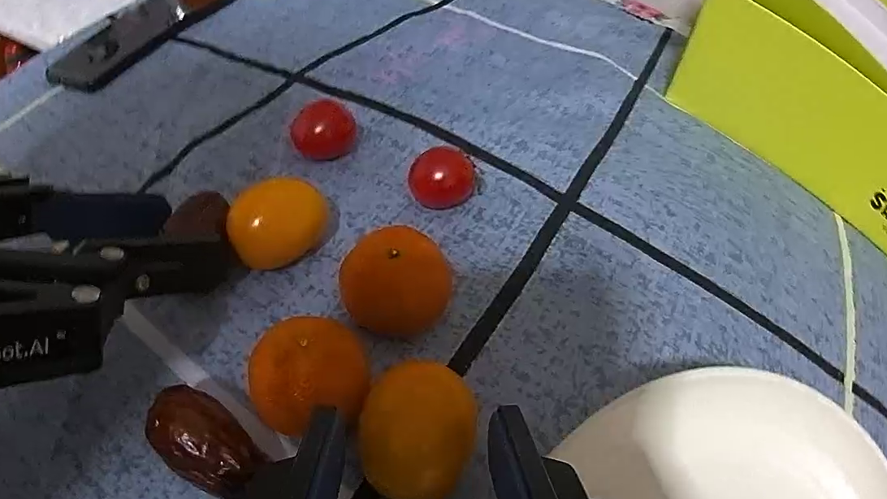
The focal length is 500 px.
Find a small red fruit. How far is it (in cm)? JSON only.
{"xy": [322, 132], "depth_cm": 20.8}
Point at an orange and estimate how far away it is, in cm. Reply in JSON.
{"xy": [304, 363], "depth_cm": 13.0}
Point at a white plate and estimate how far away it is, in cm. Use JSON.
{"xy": [706, 454], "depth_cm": 13.8}
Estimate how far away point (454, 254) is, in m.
0.192
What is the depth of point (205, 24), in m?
0.304
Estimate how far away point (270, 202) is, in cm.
16.7
